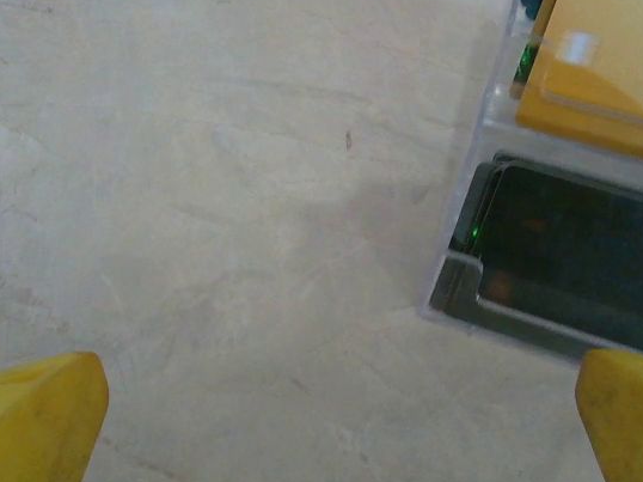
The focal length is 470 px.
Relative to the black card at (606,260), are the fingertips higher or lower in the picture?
lower
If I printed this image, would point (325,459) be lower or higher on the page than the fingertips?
lower
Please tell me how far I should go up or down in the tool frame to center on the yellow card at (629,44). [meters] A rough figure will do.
up 0.05
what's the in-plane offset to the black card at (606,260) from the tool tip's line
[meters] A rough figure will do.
right 0.07; up 0.00
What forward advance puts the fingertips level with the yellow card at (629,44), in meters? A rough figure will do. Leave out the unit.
0.07
